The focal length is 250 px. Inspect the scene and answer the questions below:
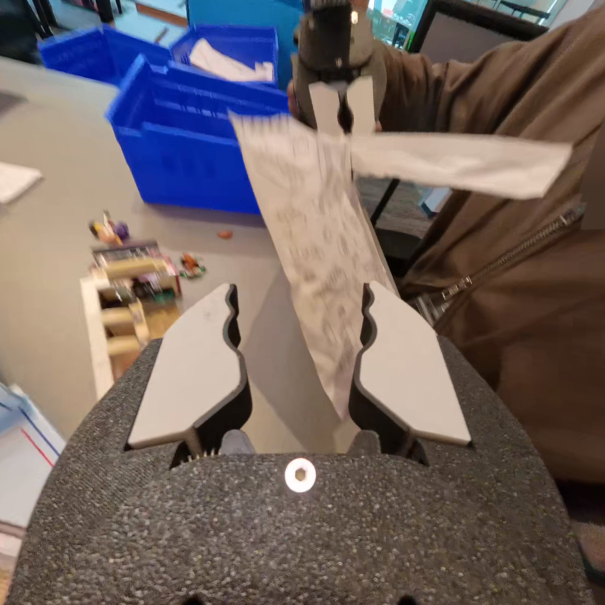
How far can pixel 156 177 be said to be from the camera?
12.31 inches

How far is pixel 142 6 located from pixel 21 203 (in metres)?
1.58

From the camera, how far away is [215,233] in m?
0.34

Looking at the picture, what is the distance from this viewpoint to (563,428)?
19.1cm

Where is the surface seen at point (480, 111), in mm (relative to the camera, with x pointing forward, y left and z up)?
(336, -235, 252)

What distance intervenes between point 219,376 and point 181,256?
0.890ft

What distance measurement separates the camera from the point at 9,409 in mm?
168

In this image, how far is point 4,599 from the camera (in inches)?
5.35

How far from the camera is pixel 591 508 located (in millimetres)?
205

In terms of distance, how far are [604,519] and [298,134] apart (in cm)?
36.8

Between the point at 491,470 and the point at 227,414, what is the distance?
0.06 metres

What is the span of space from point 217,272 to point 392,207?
2.28 meters

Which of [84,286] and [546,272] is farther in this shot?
[546,272]

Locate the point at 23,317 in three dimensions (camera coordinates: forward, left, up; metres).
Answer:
(0.222, 0.244, -0.013)

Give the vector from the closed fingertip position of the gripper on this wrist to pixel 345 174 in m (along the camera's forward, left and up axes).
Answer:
(0.041, -0.032, 0.084)

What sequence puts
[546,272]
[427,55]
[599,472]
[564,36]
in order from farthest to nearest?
[427,55] → [564,36] → [546,272] → [599,472]

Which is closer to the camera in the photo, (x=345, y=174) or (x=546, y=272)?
(x=345, y=174)

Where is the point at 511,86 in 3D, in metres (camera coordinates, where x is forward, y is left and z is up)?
(0.299, -0.247, 0.255)

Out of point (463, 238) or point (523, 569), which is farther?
point (463, 238)

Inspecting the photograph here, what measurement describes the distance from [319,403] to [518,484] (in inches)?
8.07

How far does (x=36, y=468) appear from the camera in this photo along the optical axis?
168 millimetres

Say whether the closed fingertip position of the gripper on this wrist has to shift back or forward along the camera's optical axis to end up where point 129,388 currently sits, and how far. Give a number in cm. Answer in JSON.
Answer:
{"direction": "back", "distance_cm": 7.3}

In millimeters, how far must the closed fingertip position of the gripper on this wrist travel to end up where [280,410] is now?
142

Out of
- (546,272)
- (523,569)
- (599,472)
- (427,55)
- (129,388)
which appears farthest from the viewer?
(427,55)

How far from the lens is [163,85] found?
388 millimetres

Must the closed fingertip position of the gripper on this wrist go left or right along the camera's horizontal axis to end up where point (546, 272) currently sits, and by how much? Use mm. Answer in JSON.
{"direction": "right", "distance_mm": 209}

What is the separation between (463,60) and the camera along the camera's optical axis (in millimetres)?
574
